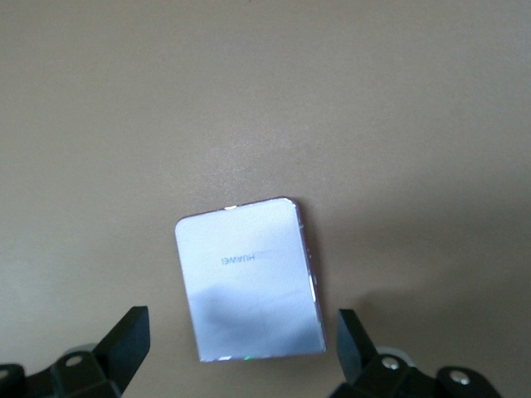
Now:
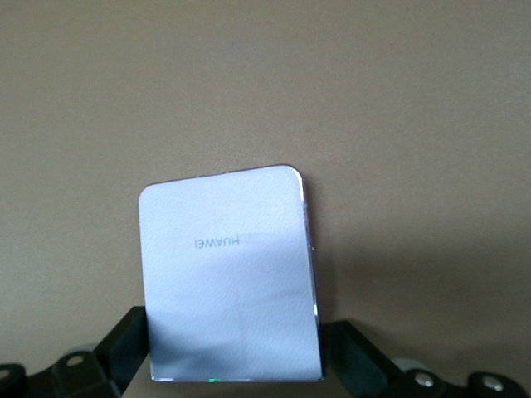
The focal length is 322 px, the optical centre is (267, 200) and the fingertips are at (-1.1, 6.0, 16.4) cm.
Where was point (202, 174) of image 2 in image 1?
[221, 206]
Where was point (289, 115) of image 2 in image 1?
[280, 150]
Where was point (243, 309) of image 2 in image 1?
[262, 306]
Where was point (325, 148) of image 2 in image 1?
[312, 174]
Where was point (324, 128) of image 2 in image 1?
[310, 160]
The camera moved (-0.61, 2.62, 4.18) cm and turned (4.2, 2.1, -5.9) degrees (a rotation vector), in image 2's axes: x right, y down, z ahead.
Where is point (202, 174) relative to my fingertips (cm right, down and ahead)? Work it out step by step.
Same point in image 1: (221, 206)
Lens distortion: small
Corrected for the turn = (221, 206) rotated by (-4.2, -2.1, 5.9) degrees = (207, 224)
Parallax in y = 224 - 174 = 50 px
Pixels from centre = 224 - 200 = 24 px
Depth = (focal length · move down - pixels from centre · move ahead) / parallax = (322 · 2.62 - 24 · 4.18) / 50 = (843.64 - 100.32) / 50 = 743.32 / 50 = 14.9 cm
Right of the camera = (x - centre x) · depth / focal length = (202 - 267) · 14.9 / 322 = -3.0 cm
Down from the camera = (y - centre y) · depth / focal length = (174 - 200) · 14.9 / 322 = -1.2 cm
From the fingertips = (right, down, depth) - fingertips = (-3.0, -1.2, 14.9) - (-1.1, 6.0, 16.4) = (-1.9, -7.2, -1.5) cm
Between the fingers? no
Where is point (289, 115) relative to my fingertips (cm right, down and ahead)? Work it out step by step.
Same point in image 1: (280, 150)
Lens distortion: small
Corrected for the turn = (280, 150) rotated by (-4.2, -2.1, 5.9) degrees = (272, 175)
Parallax in y = 175 - 115 = 60 px
Pixels from centre = 175 - 200 = -25 px
Depth = (focal length · move down - pixels from centre · move ahead) / parallax = (322 · 2.62 - (-25) · 4.18) / 60 = (843.64 - (-104.5)) / 60 = 948.14 / 60 = 15.8 cm
Right of the camera = (x - centre x) · depth / focal length = (289 - 267) · 15.8 / 322 = 1.1 cm
Down from the camera = (y - centre y) · depth / focal length = (115 - 200) · 15.8 / 322 = -4.2 cm
From the fingertips = (right, down, depth) - fingertips = (1.1, -4.2, 15.8) - (-1.1, 6.0, 16.4) = (2.2, -10.2, -0.6) cm
Between the fingers? no
